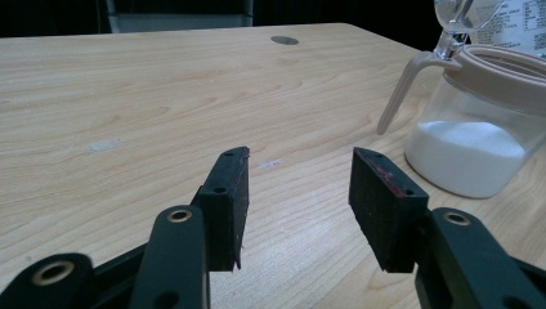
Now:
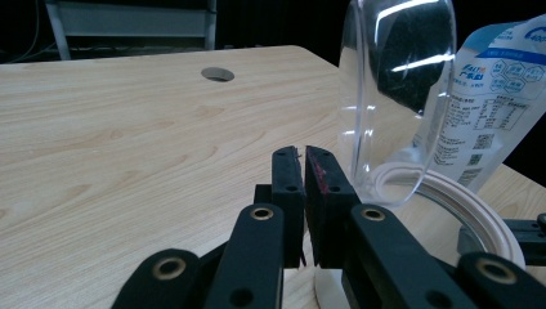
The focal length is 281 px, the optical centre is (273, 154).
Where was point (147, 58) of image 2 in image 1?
[224, 30]
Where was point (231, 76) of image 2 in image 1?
[296, 41]
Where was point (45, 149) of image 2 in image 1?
[176, 79]
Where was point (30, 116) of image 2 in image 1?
[156, 61]
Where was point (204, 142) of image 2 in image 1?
[290, 78]
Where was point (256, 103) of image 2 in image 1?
[323, 58]
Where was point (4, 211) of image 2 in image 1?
[166, 108]
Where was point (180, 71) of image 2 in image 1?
[254, 38]
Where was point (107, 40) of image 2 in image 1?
hidden
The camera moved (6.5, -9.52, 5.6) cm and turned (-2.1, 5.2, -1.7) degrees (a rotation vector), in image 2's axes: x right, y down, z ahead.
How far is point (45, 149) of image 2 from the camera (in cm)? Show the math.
Same point in image 1: (176, 79)
Lens distortion: small
Corrected for the turn = (176, 79) rotated by (2.1, -5.2, 1.7) degrees = (148, 61)
Disparity in x = 148 - 45 = 103 px
Pixels from centre = 148 - 273 = -125 px
Depth = (focal length × move right - pixels from centre × move ahead) / disparity = (281 × 6.5 - (-125) × 5.6) / 103 = (1826.5 - (-700)) / 103 = 2526.5 / 103 = 24.5 cm
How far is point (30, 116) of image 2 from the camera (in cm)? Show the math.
Same point in image 1: (156, 61)
Lens distortion: small
Corrected for the turn = (156, 61) rotated by (2.1, -5.2, 1.7) degrees = (126, 41)
Disparity in x = 126 - 30 = 96 px
Pixels from centre = 126 - 273 = -147 px
Depth = (focal length × move right - pixels from centre × move ahead) / disparity = (281 × 6.5 - (-147) × 5.6) / 96 = (1826.5 - (-823.2)) / 96 = 2649.7 / 96 = 27.6 cm
